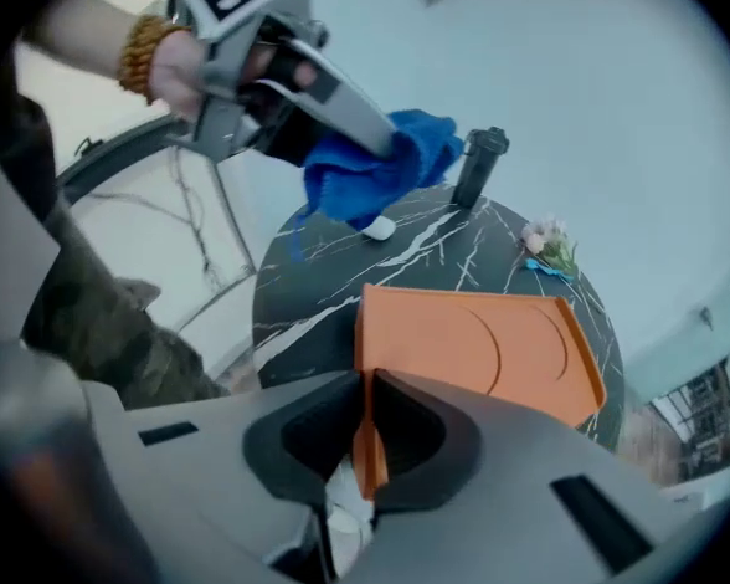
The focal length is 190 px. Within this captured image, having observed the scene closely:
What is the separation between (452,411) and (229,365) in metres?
1.005

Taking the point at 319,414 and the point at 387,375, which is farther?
the point at 387,375

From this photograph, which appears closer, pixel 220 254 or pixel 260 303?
pixel 260 303

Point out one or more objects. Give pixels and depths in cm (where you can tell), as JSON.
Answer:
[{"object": "blue cloth", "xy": [370, 164], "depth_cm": 11.6}, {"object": "orange box", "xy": [471, 344]}]

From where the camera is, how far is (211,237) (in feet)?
2.251

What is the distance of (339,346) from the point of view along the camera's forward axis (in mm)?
192

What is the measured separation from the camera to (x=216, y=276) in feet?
2.620

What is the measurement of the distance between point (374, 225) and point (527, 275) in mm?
320

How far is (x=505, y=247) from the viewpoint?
35.0 cm

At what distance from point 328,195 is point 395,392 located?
0.440 ft

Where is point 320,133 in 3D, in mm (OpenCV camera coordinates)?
(-38, -132, 125)

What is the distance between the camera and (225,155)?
0.337 feet

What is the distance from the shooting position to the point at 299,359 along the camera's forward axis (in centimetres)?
17.9

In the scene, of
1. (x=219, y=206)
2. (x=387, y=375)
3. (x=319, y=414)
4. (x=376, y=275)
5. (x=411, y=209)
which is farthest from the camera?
(x=219, y=206)

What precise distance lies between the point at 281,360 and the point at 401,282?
0.579ft

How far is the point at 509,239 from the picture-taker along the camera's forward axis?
1.237 ft

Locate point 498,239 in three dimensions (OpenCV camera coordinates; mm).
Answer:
(310, -120, 368)

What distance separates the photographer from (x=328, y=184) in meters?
0.124
